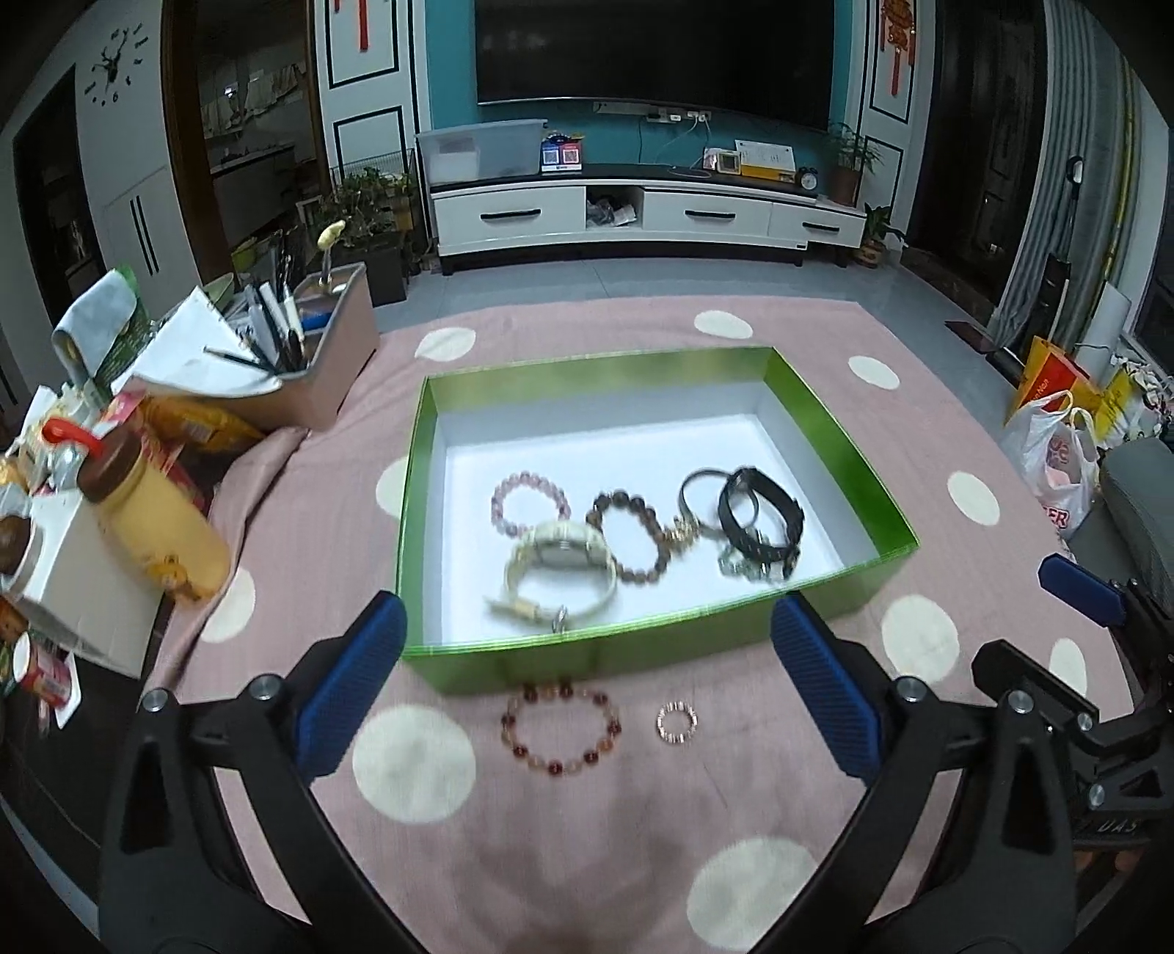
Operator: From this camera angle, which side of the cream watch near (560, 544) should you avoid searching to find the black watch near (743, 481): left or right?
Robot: left
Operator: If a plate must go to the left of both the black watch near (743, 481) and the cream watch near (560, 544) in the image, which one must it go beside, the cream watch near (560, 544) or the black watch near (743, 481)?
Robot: the cream watch
